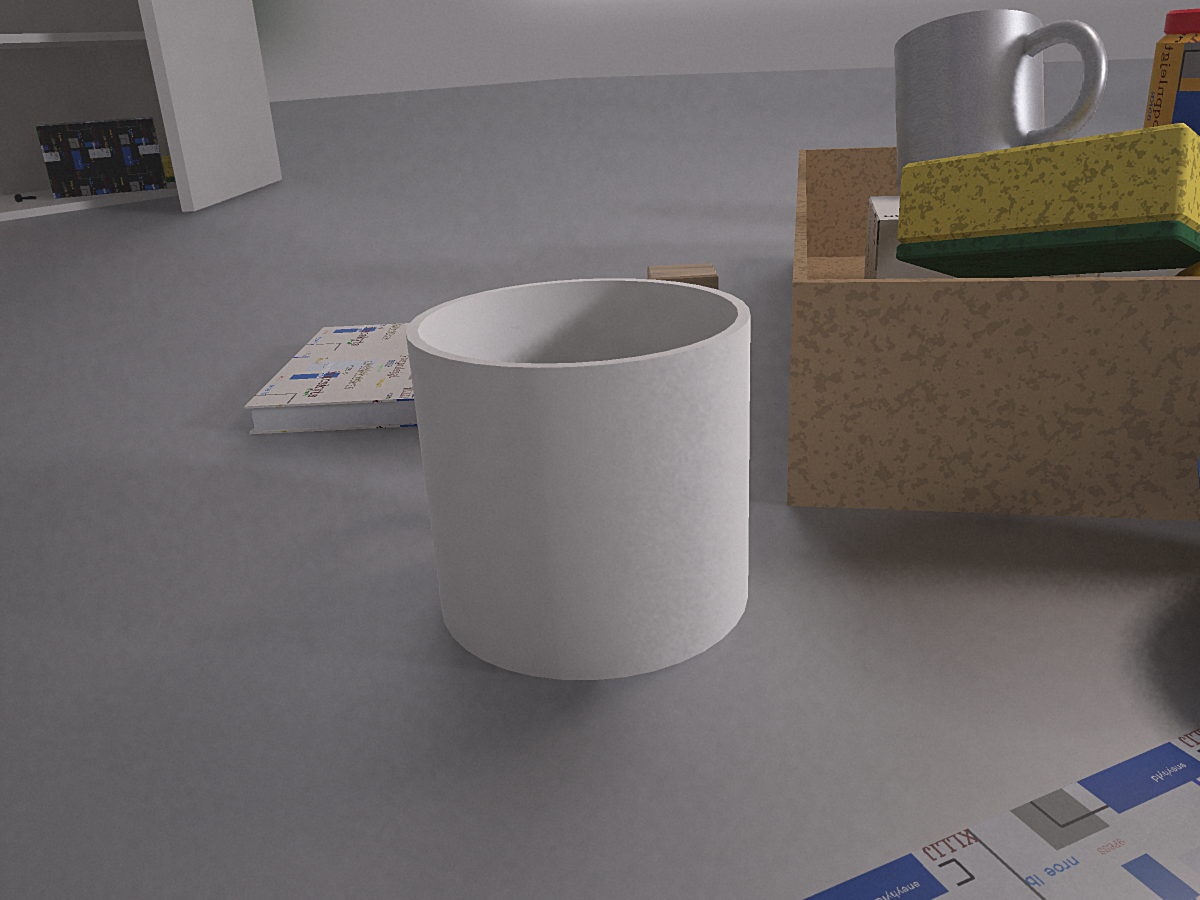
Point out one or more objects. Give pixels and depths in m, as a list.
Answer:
- mug (986, 84): 0.465 m

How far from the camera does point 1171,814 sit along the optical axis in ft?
0.62

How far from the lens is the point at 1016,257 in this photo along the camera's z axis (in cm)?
35.9

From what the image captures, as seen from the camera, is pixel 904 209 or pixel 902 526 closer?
pixel 902 526

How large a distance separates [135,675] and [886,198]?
40.3cm

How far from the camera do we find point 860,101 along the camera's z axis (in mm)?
2372

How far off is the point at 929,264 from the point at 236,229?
76.1 centimetres

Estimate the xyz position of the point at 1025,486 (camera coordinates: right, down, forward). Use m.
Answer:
(0.134, 0.011, 0.305)

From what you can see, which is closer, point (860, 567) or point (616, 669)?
point (616, 669)

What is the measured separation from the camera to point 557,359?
0.29 meters

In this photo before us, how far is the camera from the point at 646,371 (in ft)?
0.69

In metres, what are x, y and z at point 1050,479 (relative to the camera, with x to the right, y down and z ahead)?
(0.140, 0.009, 0.303)

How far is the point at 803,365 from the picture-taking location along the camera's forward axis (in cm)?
30.4

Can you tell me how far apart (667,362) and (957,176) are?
0.20 m

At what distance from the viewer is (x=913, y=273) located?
0.44m

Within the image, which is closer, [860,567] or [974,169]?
[860,567]

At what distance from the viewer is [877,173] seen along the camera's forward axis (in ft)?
2.13

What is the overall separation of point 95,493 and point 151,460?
0.104 ft
